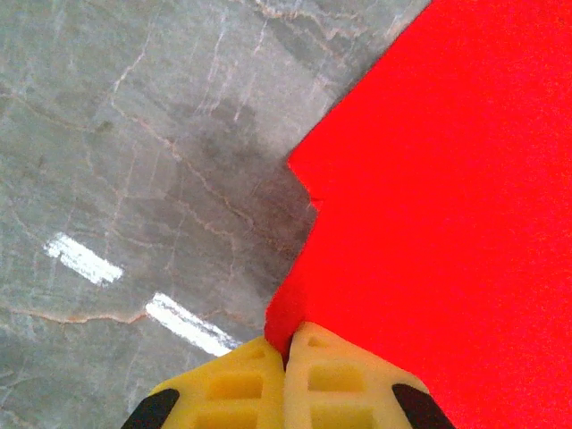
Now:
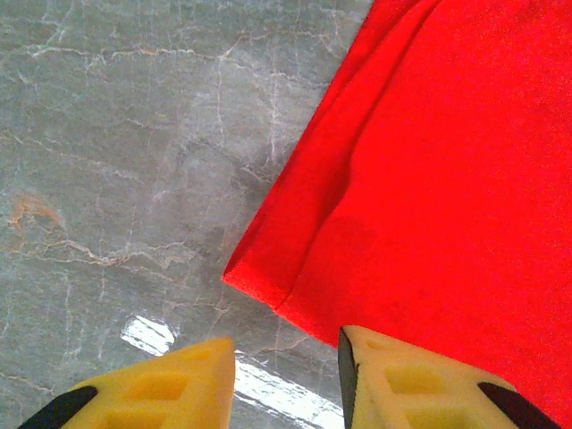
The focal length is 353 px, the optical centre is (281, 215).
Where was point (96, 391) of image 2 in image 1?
on the gripper
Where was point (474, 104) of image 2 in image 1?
out of view
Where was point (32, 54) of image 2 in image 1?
out of view
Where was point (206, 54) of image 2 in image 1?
out of view
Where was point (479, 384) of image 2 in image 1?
on the gripper
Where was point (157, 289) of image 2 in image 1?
[315, 59]
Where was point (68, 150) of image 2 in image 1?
out of view
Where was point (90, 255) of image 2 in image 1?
[257, 0]
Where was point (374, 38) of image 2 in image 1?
out of view
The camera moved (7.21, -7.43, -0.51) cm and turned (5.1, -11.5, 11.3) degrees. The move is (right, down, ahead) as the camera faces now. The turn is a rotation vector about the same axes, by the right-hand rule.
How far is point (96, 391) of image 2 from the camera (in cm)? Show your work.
In image 1: it moves with the camera, so can't triangulate
Depth by eye ≈ 6.4 cm
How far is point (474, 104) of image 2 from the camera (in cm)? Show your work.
In image 1: out of view, so can't triangulate
Depth by eye ≈ 12.2 cm
